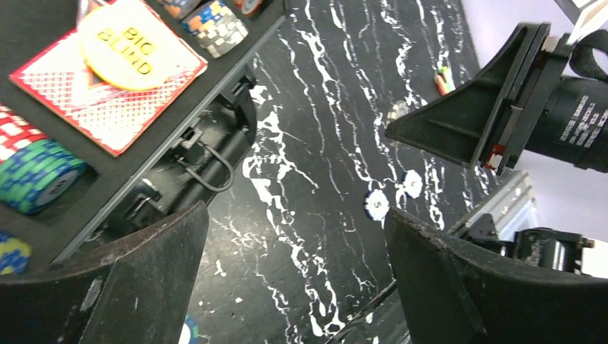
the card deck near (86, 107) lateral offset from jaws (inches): 4.8 to the left
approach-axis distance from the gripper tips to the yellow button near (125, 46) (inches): 3.6
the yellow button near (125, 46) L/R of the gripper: left
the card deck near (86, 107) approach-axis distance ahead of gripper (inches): 2.4
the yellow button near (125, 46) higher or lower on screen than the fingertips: higher
